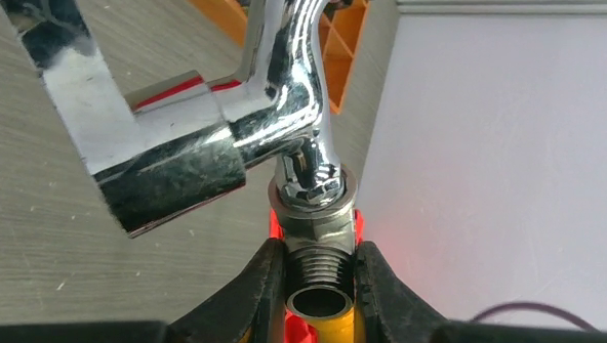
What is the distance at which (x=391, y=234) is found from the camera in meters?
0.860

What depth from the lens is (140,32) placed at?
1.307 ft

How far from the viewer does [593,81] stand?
30.27 inches

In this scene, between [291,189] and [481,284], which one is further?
[481,284]

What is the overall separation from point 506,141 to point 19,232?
2.501ft

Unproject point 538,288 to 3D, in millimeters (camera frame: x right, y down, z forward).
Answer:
(403, 200, 728)

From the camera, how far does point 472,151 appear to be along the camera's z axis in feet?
2.725

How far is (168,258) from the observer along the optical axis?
464 mm

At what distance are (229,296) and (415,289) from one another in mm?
781

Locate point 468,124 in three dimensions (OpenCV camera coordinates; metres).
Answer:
(0.317, -0.090, 0.846)

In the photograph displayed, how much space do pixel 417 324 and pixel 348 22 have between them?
636 mm

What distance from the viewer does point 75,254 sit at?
0.371m

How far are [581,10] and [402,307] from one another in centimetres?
91.5

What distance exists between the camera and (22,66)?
1.041 feet

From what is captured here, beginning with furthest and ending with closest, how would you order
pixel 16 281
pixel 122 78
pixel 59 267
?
1. pixel 122 78
2. pixel 59 267
3. pixel 16 281

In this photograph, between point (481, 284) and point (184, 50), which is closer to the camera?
point (184, 50)

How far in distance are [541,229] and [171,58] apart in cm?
65.9

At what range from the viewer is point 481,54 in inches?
34.14

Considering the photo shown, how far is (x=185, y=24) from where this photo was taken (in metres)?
0.440

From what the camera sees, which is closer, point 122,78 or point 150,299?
point 122,78

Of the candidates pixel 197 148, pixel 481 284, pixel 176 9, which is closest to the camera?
pixel 197 148

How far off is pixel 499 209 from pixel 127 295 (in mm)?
640

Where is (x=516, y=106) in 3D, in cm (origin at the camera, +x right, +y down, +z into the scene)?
(39.7, -12.0, 81.6)
